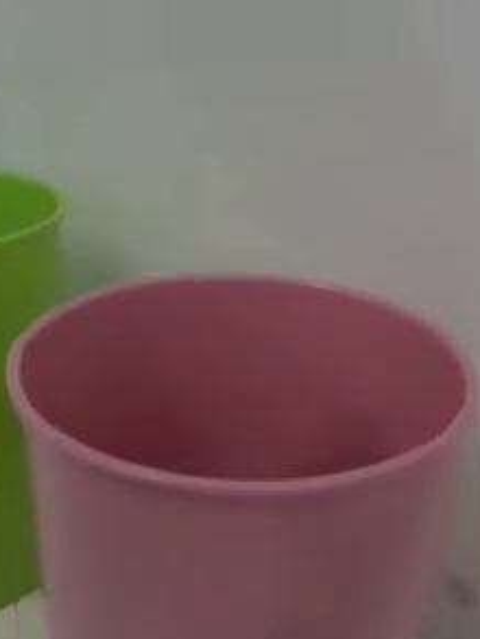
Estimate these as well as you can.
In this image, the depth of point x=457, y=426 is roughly 10 in.
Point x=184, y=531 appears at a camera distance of 10 in.
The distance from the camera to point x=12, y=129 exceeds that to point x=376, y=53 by 7 in.
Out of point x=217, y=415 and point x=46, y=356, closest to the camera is point x=46, y=356.
